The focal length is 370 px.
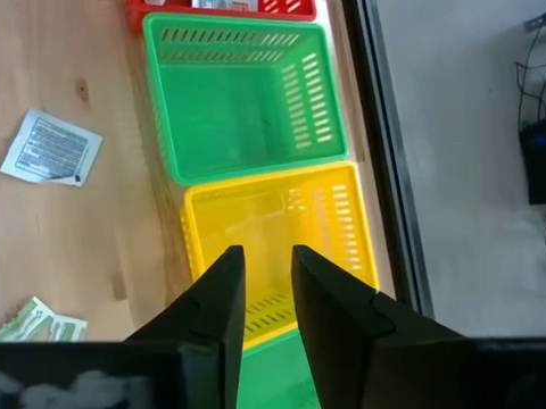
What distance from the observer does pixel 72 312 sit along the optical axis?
24.1cm

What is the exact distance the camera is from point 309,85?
0.32m

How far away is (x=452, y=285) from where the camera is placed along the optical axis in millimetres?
1900

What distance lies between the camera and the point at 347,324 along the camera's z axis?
0.07 m

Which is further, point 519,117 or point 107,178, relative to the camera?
point 519,117

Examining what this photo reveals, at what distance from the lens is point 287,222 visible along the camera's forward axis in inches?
13.35

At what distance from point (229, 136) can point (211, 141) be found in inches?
0.70

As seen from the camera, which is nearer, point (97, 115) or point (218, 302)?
point (218, 302)

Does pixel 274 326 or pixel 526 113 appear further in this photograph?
pixel 526 113

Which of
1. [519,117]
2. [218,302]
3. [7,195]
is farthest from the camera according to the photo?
[519,117]

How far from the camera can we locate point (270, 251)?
0.33m

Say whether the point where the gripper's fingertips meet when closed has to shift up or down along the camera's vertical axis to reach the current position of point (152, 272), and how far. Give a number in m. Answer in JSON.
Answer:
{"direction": "down", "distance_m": 0.033}

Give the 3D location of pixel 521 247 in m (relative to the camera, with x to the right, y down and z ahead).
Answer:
(1.433, 0.247, 2.264)

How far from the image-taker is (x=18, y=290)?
224 mm

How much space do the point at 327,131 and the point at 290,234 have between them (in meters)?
0.10

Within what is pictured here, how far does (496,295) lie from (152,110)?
230.3 centimetres

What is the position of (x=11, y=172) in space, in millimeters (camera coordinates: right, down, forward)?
(-168, -21, 224)

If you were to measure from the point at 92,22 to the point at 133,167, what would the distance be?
11.1 cm

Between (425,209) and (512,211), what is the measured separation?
753mm

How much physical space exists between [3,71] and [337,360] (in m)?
0.27

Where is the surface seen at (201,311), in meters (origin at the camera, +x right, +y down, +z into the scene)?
(-0.013, 0.020, 0.068)

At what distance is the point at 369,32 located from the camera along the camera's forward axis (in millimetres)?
397

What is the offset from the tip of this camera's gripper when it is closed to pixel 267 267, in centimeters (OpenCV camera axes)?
(-0.6, 3.7, 21.4)

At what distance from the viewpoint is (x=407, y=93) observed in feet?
5.95

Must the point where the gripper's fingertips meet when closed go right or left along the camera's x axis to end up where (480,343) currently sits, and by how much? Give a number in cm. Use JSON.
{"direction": "right", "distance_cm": 2.1}

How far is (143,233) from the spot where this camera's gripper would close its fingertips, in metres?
0.19

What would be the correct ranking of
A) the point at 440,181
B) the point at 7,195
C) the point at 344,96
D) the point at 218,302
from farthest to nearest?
the point at 440,181 > the point at 344,96 > the point at 7,195 > the point at 218,302
